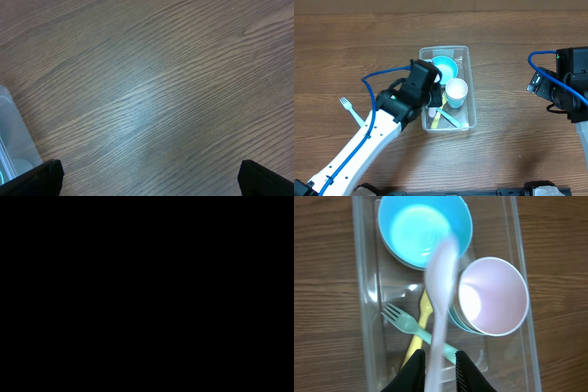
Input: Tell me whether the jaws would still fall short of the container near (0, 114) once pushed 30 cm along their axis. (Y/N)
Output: N
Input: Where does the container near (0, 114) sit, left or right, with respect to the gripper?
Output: left
